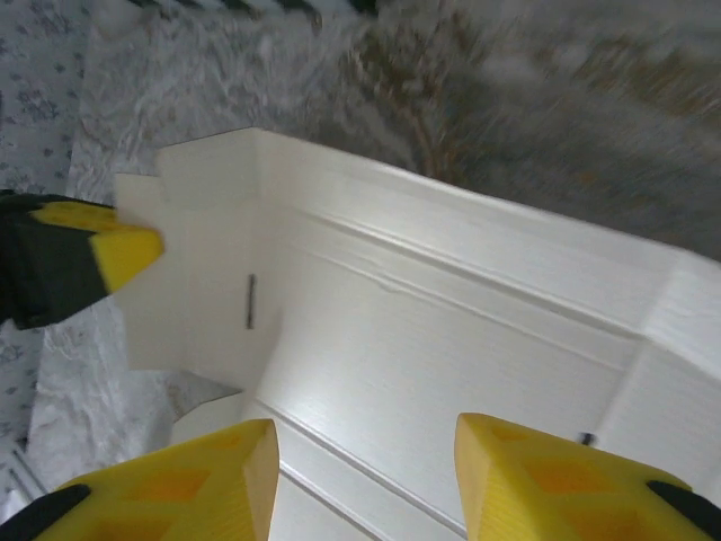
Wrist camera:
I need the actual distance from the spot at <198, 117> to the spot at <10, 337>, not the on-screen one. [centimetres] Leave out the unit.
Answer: 46.0
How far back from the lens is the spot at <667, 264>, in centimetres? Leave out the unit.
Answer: 18.7
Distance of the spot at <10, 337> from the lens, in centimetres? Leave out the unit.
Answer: 61.5
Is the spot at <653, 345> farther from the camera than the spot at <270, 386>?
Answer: nope
